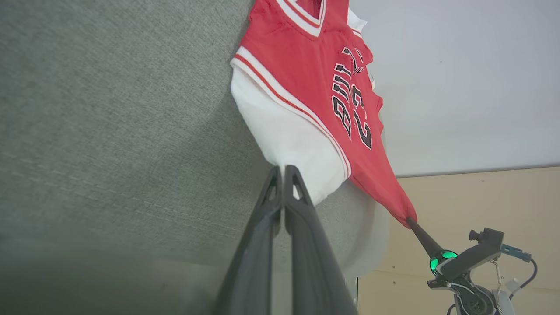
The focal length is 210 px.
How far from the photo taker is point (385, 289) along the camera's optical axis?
125.5cm

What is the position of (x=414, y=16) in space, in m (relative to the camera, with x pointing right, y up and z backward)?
(0.385, 0.427, -0.580)

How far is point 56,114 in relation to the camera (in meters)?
0.09

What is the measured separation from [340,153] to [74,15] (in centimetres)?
20.3

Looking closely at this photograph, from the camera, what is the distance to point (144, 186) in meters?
0.12

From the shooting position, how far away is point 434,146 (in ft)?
3.60

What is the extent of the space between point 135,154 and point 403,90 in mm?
940

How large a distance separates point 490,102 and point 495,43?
0.28 meters

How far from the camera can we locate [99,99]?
104 millimetres

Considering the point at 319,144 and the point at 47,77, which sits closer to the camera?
the point at 47,77

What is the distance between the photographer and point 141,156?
0.12m

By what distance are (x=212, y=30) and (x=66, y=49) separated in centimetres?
9.1

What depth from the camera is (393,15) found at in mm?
583

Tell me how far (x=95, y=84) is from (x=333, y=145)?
0.17 meters

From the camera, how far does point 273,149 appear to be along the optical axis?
0.15 m

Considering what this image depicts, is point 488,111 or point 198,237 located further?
point 488,111

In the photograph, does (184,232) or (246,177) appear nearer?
(184,232)

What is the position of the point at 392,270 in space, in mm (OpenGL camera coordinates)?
(689, -637, -1276)

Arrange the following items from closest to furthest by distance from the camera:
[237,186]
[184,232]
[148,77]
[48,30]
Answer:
[48,30] → [148,77] → [184,232] → [237,186]

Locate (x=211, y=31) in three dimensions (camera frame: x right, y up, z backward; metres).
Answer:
(-0.050, 0.100, -0.154)

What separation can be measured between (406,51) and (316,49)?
658mm

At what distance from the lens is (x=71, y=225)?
0.10m

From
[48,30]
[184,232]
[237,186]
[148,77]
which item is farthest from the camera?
[237,186]
